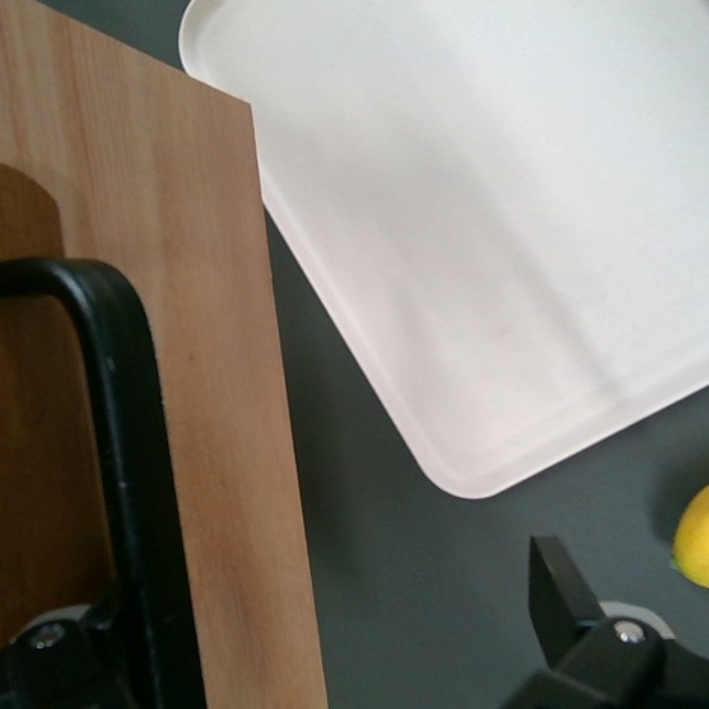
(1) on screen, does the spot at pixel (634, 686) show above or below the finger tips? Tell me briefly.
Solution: The spot at pixel (634, 686) appears below the finger tips in the photo.
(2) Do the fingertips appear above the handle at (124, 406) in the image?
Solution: No.
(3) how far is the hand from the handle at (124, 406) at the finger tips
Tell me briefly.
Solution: 71 millimetres away.
